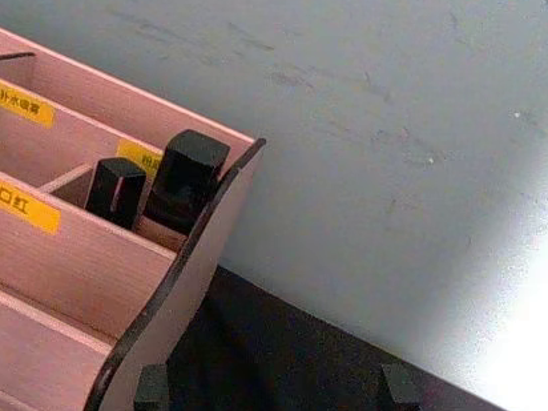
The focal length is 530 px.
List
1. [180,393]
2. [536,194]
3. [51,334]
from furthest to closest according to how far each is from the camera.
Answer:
1. [536,194]
2. [180,393]
3. [51,334]

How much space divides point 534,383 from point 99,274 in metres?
0.365

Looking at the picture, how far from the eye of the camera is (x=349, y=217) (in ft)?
1.372

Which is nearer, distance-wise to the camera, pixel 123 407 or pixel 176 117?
pixel 123 407

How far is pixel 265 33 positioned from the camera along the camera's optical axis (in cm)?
38.4

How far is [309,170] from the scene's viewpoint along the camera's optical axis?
0.412m

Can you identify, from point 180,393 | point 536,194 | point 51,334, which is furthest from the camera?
point 536,194

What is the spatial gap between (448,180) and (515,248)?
73mm

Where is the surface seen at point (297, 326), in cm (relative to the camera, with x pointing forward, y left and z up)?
(40.8, -1.8, -9.4)

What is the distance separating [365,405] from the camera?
0.362 meters

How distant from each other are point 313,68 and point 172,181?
7.00 inches

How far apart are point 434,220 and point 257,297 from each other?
15.0 cm

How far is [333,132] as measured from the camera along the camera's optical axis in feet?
1.305

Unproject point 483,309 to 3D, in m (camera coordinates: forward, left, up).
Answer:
(0.420, -0.165, -0.082)

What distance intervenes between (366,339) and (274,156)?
17.7cm

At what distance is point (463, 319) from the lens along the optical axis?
42.7 cm

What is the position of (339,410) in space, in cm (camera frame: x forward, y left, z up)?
(34.6, -4.3, -13.6)

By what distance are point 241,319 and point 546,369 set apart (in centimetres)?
25.0

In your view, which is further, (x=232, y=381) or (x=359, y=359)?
(x=359, y=359)

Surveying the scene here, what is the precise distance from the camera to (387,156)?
1.296 feet

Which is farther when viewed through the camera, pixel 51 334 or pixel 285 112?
pixel 285 112

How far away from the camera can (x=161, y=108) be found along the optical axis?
33.5 cm

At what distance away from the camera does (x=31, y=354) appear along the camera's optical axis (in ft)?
0.667
